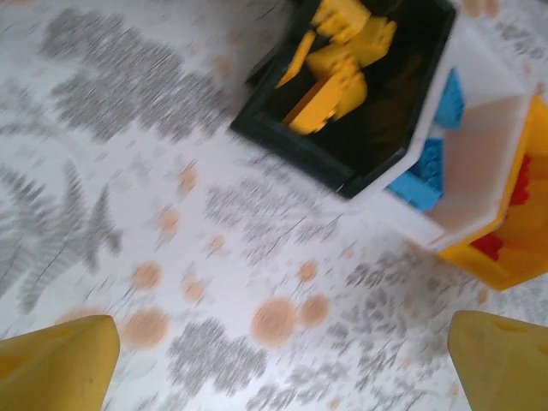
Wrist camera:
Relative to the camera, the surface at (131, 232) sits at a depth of 24 centimeters.
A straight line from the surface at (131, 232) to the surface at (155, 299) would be 5 centimeters long.
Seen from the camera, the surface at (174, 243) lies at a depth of 26 centimeters.
